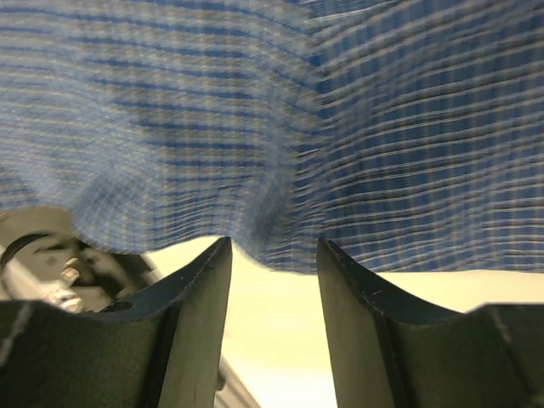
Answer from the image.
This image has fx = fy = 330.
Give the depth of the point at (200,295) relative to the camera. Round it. Its depth is about 9 cm.
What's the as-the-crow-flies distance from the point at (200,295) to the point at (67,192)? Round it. About 15 cm.
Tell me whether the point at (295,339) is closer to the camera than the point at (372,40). No.
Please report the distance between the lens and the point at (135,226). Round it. Estimated at 17 cm.
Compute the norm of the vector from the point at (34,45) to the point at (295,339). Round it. About 24 cm, straight-line.
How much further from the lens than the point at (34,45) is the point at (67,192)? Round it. 6 cm behind.
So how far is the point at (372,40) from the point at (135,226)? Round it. The distance is about 13 cm.
